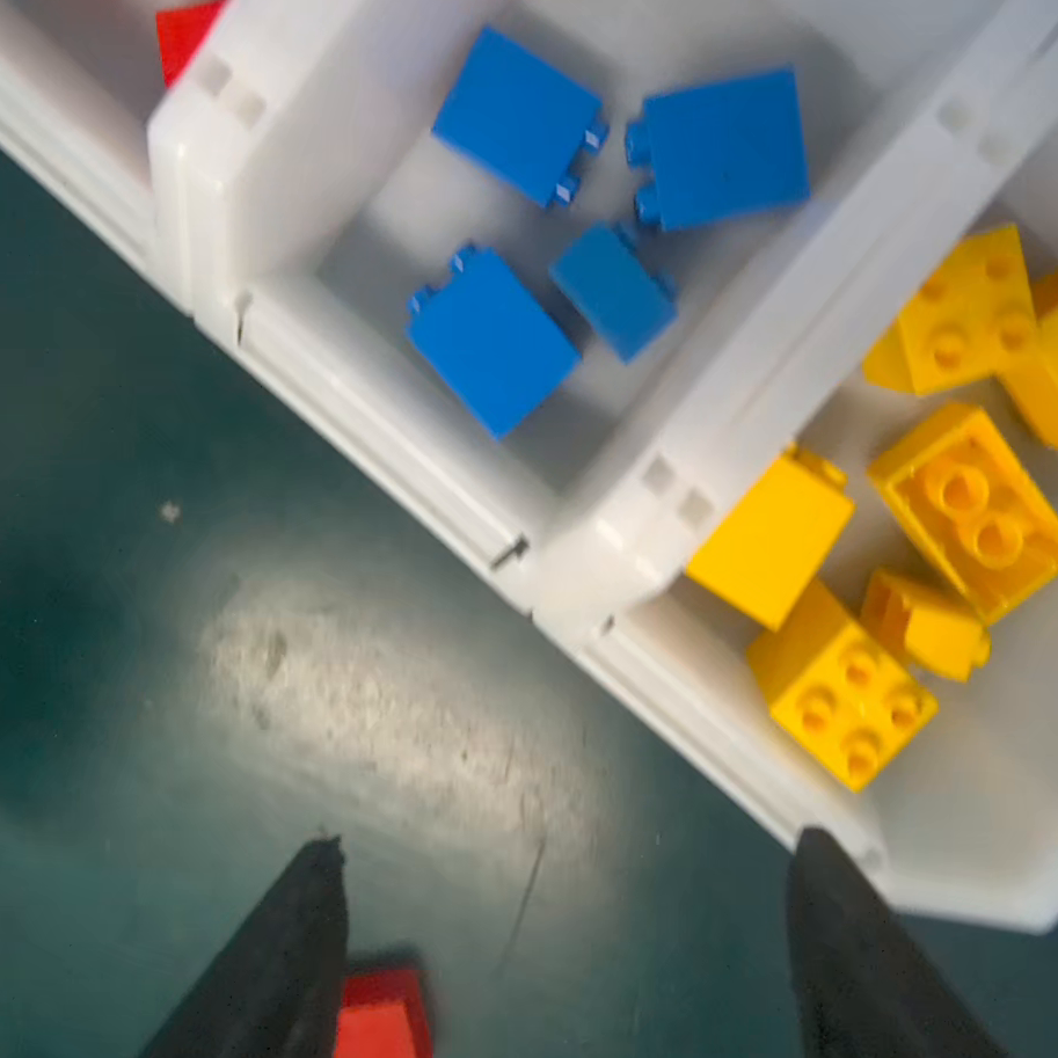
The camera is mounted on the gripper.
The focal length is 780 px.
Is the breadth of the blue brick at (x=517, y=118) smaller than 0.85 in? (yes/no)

no

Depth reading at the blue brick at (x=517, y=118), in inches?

8.5

